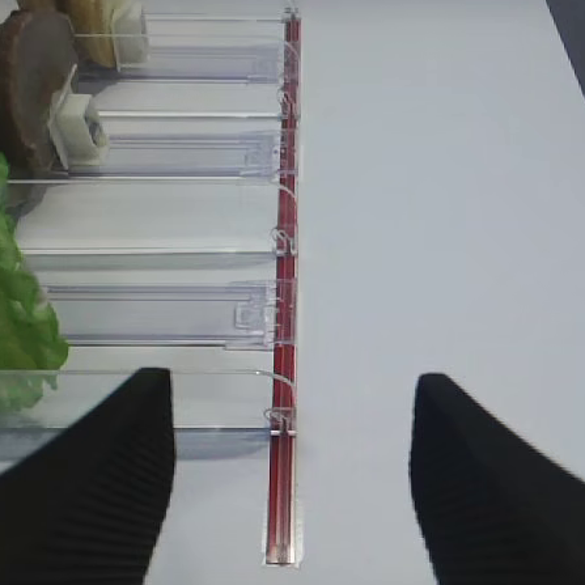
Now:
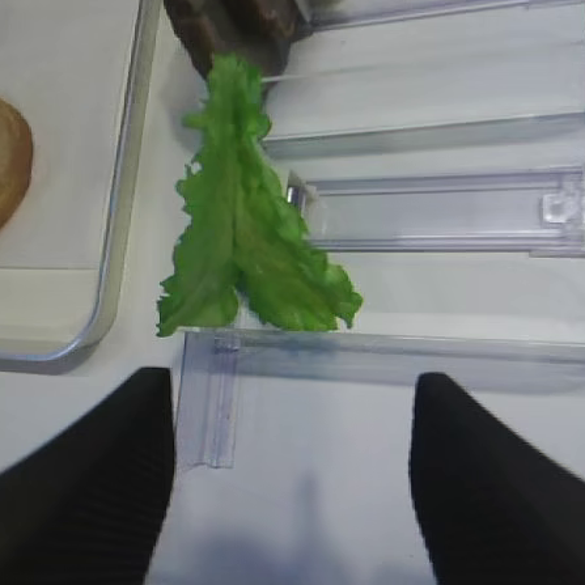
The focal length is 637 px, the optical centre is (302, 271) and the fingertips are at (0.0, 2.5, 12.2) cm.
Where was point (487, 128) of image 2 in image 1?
[200, 257]
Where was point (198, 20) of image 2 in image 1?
out of view
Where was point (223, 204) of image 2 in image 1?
out of view
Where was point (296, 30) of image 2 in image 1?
[53, 169]
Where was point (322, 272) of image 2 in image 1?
[32, 306]
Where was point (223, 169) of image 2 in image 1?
out of view
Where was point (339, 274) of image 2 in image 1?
[48, 310]
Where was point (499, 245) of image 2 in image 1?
[199, 341]
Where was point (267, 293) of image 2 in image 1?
out of view
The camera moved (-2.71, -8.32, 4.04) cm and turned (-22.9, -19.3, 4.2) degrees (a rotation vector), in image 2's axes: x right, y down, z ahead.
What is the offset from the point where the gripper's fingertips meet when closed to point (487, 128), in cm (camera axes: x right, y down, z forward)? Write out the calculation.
Match in image 1: (200, 257)
Lens distortion: small
Corrected for the turn = (200, 257) rotated by (22.9, 19.3, -4.2) degrees = (409, -17)
Disparity in y = -17 - 128 = -145 px
Pixels from centre = -17 - 271 = -288 px
Depth = (focal length * move down - pixels from centre * move ahead) / disparity = (637 * (-8.32) - (-288) * 4.04) / (-145) = (-5299.84 - (-1163.52)) / (-145) = -4136.32 / (-145) = 28.5 cm
Right of the camera = (x - centre x) * depth / focal length = (487 - 302) * 28.5 / 637 = 8.3 cm
Down from the camera = (y - centre y) * depth / focal length = (128 - 271) * 28.5 / 637 = -6.4 cm
Offset = (right, down, depth) - fingertips = (8.3, -6.4, 28.5) - (0.0, 2.5, 12.2) = (8.3, -8.9, 16.3) cm
If I closed now, would that point be between the fingertips? no
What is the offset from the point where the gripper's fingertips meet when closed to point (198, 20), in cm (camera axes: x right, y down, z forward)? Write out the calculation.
Match in image 1: out of view, so can't triangulate
Depth ~ 25.0 cm
Right of the camera = (x - centre x) * depth / focal length = (198 - 302) * 25.0 / 637 = -4.1 cm
Down from the camera = (y - centre y) * depth / focal length = (20 - 271) * 25.0 / 637 = -9.9 cm
Offset = (right, down, depth) - fingertips = (-4.1, -9.9, 25.0) - (0.0, 2.5, 12.2) = (-4.1, -12.4, 12.8) cm
If I closed now, would that point be between the fingertips? no
